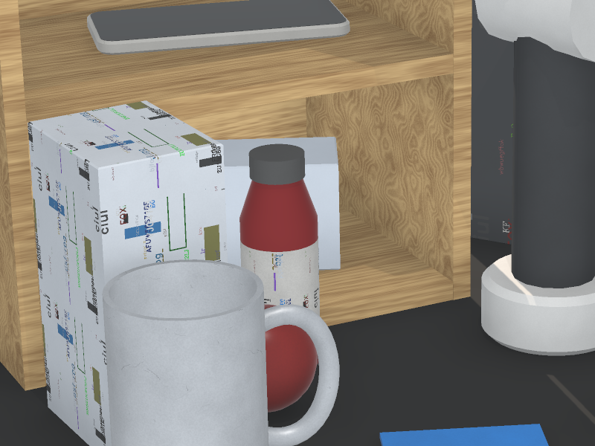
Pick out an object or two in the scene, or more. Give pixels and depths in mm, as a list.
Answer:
- mug (201, 357): 966 mm
- phone (214, 25): 1238 mm

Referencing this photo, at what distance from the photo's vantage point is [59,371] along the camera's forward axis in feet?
3.61

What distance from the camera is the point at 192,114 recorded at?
1.14 metres

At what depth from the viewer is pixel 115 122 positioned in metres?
1.07

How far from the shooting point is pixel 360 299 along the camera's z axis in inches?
48.34

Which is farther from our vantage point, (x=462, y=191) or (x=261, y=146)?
(x=462, y=191)

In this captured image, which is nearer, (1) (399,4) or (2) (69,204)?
(2) (69,204)

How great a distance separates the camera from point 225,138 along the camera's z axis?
138.0 cm

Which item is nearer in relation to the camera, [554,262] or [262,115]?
[554,262]

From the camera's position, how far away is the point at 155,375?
0.97 metres

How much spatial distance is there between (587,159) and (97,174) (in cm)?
29.5

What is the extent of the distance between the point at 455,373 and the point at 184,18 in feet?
0.89

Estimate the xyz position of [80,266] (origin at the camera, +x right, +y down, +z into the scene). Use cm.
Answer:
(-10.7, 2.1, 104.4)

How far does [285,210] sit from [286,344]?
3.21 inches

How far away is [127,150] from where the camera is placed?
1024 millimetres

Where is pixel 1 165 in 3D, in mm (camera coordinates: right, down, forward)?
(-155, -30, 1114)

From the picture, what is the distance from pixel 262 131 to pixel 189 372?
0.44m

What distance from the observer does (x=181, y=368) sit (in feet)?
3.17
